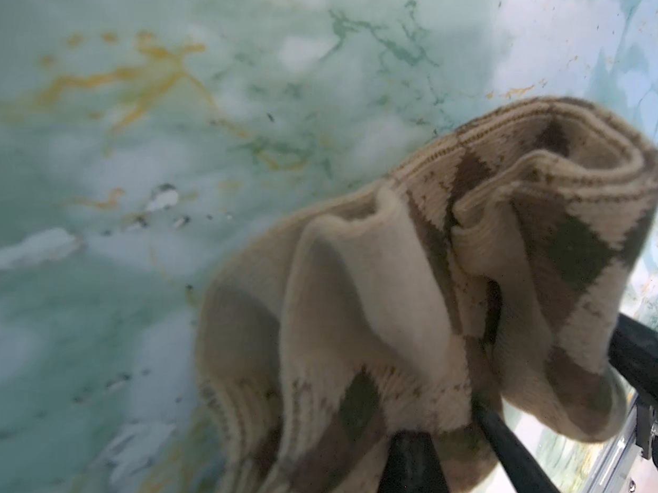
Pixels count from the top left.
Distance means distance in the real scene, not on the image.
From the point at (524, 51) to the point at (278, 219) it is ten centimetres.
The estimated depth of the point at (326, 201) from the camera is eight centimetres.
The point at (278, 219) appears at a camera distance of eight centimetres.
The z-distance from the camera to the point at (524, 51) is eleven centimetres.
The camera is separated from the point at (345, 62) by eight centimetres.
Between the point at (325, 102) and the point at (651, 390), the distance is ten centimetres.
The distance between the lens and the point at (651, 390) is seven centimetres.
